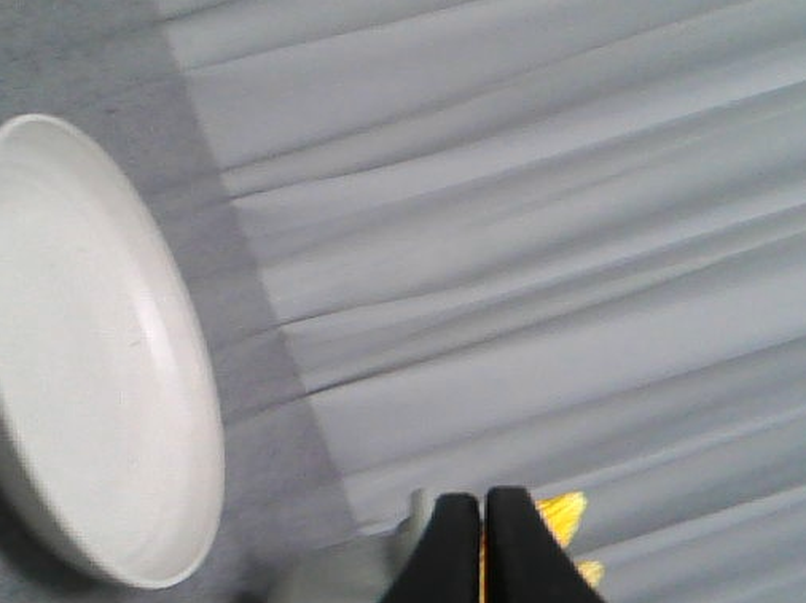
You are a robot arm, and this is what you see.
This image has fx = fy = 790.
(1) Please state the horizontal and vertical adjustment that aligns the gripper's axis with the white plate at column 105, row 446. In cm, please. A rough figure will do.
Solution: 15 centimetres to the left and 9 centimetres down
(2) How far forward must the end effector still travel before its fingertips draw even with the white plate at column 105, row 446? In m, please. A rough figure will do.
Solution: 0.20 metres
